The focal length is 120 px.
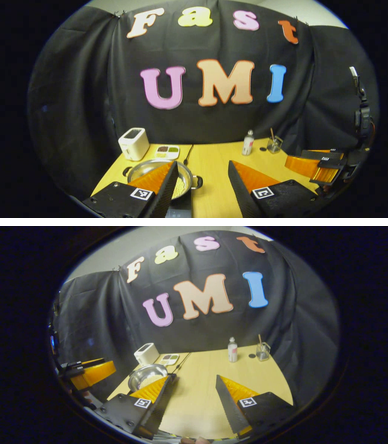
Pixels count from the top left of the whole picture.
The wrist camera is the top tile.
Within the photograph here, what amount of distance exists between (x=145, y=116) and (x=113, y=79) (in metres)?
0.404

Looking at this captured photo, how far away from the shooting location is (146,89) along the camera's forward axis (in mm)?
720

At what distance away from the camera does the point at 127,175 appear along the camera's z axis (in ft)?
1.513

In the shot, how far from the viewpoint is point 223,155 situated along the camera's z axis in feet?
2.107

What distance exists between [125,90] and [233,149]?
0.853 meters

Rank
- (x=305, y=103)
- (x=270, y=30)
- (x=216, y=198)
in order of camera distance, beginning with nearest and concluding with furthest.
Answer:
1. (x=216, y=198)
2. (x=270, y=30)
3. (x=305, y=103)

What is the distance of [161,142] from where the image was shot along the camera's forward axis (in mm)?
823

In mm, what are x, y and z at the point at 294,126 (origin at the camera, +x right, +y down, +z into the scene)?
(813, 159, 710)

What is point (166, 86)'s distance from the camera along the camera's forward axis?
70.6cm

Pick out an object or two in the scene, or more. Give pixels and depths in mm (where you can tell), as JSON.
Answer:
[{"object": "glass holder", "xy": [274, 144]}, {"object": "black induction cooktop", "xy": [181, 210]}, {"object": "yellow table", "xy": [216, 197], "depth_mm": 349}, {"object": "white toaster", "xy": [134, 143], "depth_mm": 579}, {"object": "divided dish", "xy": [167, 152], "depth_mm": 687}, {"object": "cable", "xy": [188, 154]}]

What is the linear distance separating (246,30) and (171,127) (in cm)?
88.0

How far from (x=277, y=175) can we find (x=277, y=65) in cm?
74.6

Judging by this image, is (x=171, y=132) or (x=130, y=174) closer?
(x=130, y=174)

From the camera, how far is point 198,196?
36.3 cm

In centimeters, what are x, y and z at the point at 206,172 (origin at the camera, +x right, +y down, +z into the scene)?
(5.7, 36.1, 51.2)

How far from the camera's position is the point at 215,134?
770 mm

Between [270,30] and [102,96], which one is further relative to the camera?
[102,96]

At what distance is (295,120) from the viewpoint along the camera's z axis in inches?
26.86
